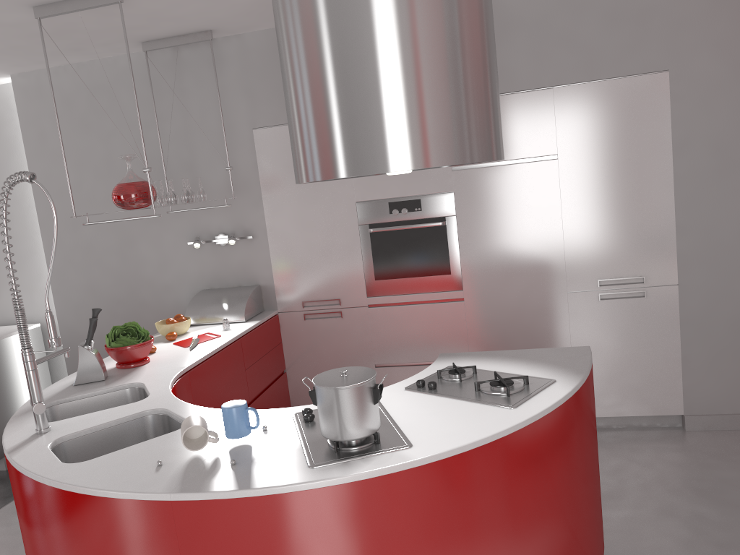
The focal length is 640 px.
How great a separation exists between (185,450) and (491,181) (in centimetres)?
242

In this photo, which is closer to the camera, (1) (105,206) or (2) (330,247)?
(2) (330,247)

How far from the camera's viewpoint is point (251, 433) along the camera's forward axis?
81.3 inches

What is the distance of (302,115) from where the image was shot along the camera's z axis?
1782 millimetres

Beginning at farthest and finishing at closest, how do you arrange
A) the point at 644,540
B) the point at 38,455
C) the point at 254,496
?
the point at 644,540 > the point at 38,455 > the point at 254,496

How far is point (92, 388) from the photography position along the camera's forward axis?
110 inches

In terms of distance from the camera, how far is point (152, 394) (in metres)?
2.61

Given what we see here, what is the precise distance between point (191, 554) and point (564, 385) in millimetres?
1277

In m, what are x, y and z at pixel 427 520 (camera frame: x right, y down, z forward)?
(0.16, 0.67, 1.76)

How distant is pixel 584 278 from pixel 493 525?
7.10 ft

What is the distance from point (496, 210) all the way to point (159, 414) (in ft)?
7.29

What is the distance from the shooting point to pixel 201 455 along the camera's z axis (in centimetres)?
193

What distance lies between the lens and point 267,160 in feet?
13.1

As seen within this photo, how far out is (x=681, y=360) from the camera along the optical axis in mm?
3668

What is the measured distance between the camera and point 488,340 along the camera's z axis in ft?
12.8

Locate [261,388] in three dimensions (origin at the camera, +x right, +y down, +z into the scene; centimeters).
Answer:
(-64, 66, 379)

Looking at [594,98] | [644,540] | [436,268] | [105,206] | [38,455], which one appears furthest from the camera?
[105,206]

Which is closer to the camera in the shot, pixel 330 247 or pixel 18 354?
pixel 330 247

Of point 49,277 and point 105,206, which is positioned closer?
point 49,277

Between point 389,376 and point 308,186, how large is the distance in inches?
50.9

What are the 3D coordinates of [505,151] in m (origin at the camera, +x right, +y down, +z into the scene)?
(0.78, -0.72, 3.68)

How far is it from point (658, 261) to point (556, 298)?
588mm

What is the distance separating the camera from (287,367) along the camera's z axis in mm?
4198
